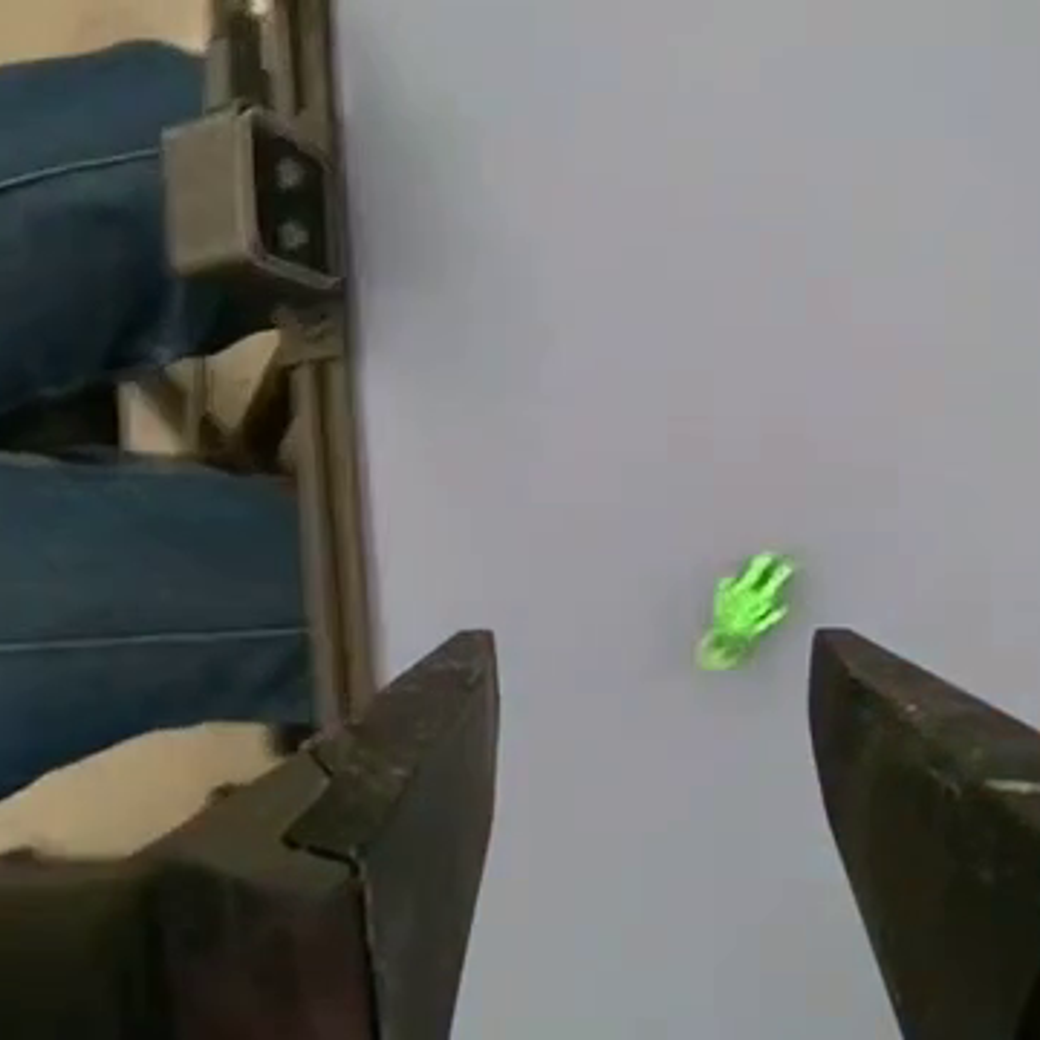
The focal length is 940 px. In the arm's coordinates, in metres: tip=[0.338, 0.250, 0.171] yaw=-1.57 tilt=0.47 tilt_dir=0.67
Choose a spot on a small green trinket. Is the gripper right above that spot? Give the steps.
Small green trinket: pixel (749, 611)
Going straight down, the gripper lands at: (782, 587)
Offset right in the image ≈ -0.009 m
Offset up in the image ≈ -0.006 m
Image right, in the arm's axes = (cos(yaw), sin(yaw)) = (cos(-1.57), sin(-1.57)) = (0.001, -1.000)
Image up, in the arm's axes = (-sin(yaw), cos(yaw)) = (1.000, 0.001)
Move = offset right · image right + offset up · image up = -0.009 · (0.001, -1.000) + (-0.006) · (1.000, 0.001) = (-0.006, 0.009) m
New position = tip + move = (0.338, 0.250) + (-0.006, 0.009) = (0.332, 0.259) m
Distance to move = √((-0.006)² + 0.009²) = 0.011 m
Lined up (within 0.02 m)? 0.011 < 0.02, so yes
